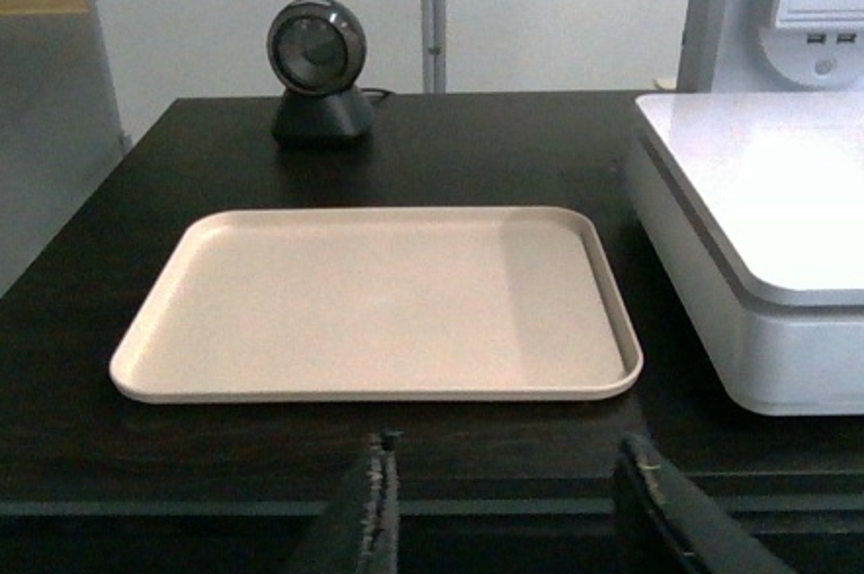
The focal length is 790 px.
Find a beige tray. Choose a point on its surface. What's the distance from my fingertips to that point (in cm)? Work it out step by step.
Where the fingertips would meet: at (498, 453), depth ≈ 10.0 cm
Beige tray: at (370, 303), depth ≈ 51.4 cm
Forward = object depth - fingertip depth = 51.4 - 10.0 = 41.4 cm
Right of the fingertips ≈ -4.8 cm
Down from the fingertips ≈ -0.4 cm
Total distance = √(forward² + right² + down²) = √(41.4² + (-4.8)² + (-0.4)²) = 41.7 cm
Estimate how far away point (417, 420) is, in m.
0.419
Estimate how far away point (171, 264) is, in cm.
53.8
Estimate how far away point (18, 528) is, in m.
0.403
